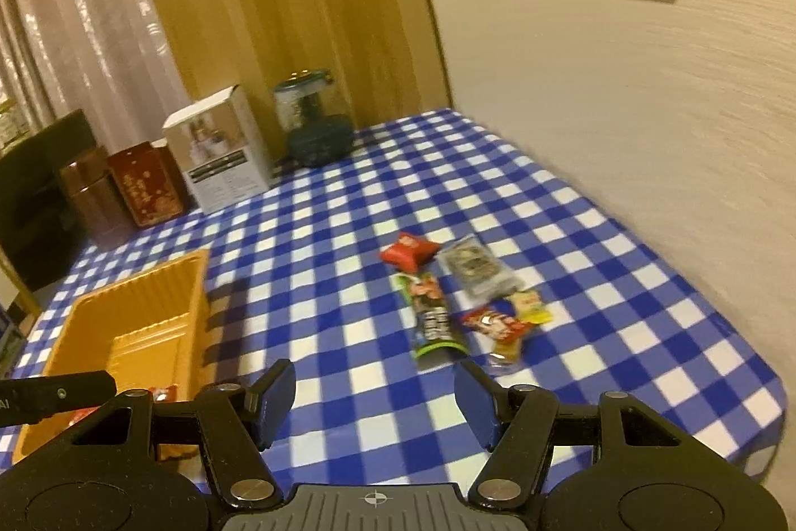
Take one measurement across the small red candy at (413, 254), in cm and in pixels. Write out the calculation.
True size ≈ 3.6 cm
Opposite edges: (398, 239), (422, 264)
Apparent size = √((422 - 398)² + (264 - 239)²) = 35 px
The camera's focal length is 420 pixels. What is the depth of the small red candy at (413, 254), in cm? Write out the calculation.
Distance = focal length · true size / apparent size = 420 · 3.6 / 35 = 43.2 cm
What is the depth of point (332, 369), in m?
0.357
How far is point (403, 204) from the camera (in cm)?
55.5
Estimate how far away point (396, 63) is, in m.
0.768
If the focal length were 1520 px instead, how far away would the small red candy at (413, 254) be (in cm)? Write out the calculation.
Distance = focal length · true size / apparent size = 1520 · 3.6 / 35 = 156.3 cm
